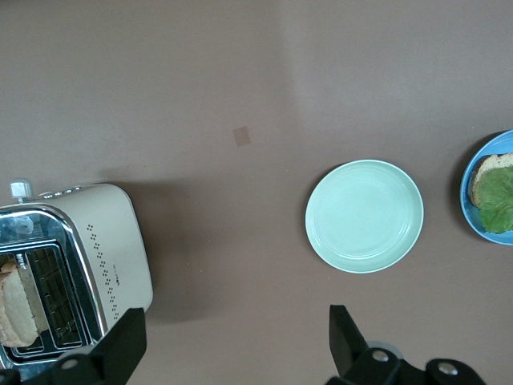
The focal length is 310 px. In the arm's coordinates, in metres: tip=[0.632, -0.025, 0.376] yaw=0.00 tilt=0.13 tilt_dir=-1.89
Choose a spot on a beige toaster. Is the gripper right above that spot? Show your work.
Beige toaster: pixel (67, 272)
Spot straight below the gripper: (262, 185)
Offset right in the image: about -0.239 m
Offset up in the image: about -0.074 m
Image right, in the arm's axes = (cos(yaw), sin(yaw)) = (cos(0.00), sin(0.00)) = (1.000, 0.000)
Image up, in the arm's axes = (-sin(yaw), cos(yaw)) = (0.000, 1.000)
Move = offset right * image right + offset up * image up = -0.239 * (1.000, 0.000) + (-0.074) * (0.000, 1.000) = (-0.239, -0.074) m
New position = tip + move = (0.632, -0.025) + (-0.239, -0.074) = (0.393, -0.099) m
Distance to move = sqrt((-0.239)^2 + (-0.074)^2) = 0.250 m
Lined up (within 0.02 m)? 0.250 >= 0.02, so no
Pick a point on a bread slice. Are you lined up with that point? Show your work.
Bread slice: pixel (16, 303)
Spot straight below the gripper: (262, 185)
Offset right in the image: about -0.292 m
Offset up in the image: about -0.103 m
Image right, in the arm's axes = (cos(yaw), sin(yaw)) = (cos(0.00), sin(0.00)) = (1.000, 0.000)
Image up, in the arm's axes = (-sin(yaw), cos(yaw)) = (0.000, 1.000)
Move = offset right * image right + offset up * image up = -0.292 * (1.000, 0.000) + (-0.103) * (0.000, 1.000) = (-0.292, -0.103) m
New position = tip + move = (0.632, -0.025) + (-0.292, -0.103) = (0.340, -0.128) m
Distance to move = sqrt((-0.292)^2 + (-0.103)^2) = 0.310 m
Lined up (within 0.02 m)? 0.310 >= 0.02, so no
